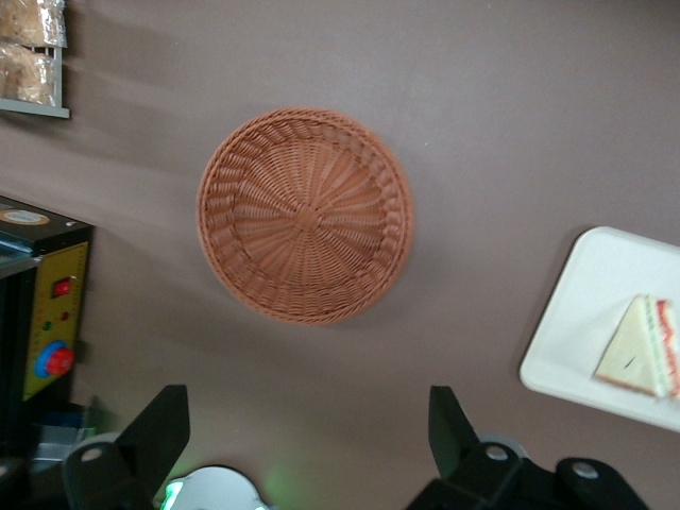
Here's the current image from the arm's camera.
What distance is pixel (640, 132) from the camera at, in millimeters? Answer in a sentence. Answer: It's about 542 mm away.
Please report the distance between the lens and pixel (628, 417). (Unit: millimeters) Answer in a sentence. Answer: The depth is 647 mm.
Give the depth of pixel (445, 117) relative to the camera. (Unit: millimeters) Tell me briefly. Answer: Roughly 556 mm from the viewpoint.
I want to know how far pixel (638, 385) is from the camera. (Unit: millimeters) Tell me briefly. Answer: Looks like 552 mm.
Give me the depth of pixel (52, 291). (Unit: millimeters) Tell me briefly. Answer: Looks like 578 mm.
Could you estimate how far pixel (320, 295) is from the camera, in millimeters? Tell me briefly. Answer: 607 mm.
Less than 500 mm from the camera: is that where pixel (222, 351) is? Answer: Nope
